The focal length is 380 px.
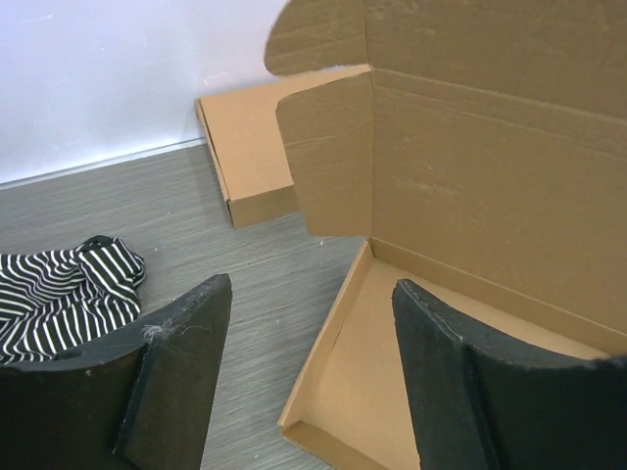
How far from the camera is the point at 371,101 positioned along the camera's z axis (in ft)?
0.807

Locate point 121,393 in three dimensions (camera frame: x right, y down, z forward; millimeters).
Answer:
(-34, 28, 67)

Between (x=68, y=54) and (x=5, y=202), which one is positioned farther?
(x=5, y=202)

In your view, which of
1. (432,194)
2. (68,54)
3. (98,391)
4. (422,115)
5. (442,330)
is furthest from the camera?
(68,54)

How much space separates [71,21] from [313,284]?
1.267ft

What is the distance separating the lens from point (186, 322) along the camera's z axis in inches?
3.93

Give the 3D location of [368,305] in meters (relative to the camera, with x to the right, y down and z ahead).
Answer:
(0.055, 0.070, 0.389)

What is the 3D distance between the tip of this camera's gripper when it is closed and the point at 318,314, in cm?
29.0

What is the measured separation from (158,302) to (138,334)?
37.2cm

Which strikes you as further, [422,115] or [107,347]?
[422,115]

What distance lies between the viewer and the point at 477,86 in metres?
0.206

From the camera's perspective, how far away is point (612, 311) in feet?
0.894

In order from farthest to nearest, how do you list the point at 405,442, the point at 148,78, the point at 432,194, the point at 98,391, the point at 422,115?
the point at 148,78, the point at 405,442, the point at 432,194, the point at 422,115, the point at 98,391

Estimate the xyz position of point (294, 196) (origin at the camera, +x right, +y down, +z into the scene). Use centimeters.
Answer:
(-2.4, -4.9, 46.8)

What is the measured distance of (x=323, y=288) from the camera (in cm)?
44.7

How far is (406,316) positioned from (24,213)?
0.538 m

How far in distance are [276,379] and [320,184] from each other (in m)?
0.214

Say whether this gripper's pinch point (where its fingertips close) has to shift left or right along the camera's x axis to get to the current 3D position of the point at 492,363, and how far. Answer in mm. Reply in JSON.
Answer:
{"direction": "right", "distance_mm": 34}

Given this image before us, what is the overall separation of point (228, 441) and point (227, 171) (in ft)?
0.941

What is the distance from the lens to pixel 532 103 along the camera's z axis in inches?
7.78

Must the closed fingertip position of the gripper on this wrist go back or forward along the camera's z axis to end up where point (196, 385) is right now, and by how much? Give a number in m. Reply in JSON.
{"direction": "back", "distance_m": 0.041}

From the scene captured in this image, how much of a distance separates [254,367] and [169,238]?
7.56 inches

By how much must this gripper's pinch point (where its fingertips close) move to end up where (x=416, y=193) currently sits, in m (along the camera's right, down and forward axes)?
(0.079, -0.049, 0.136)

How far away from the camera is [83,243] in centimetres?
44.2

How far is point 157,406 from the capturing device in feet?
0.269

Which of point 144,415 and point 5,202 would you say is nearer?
point 144,415

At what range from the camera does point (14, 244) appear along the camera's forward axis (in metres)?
0.462
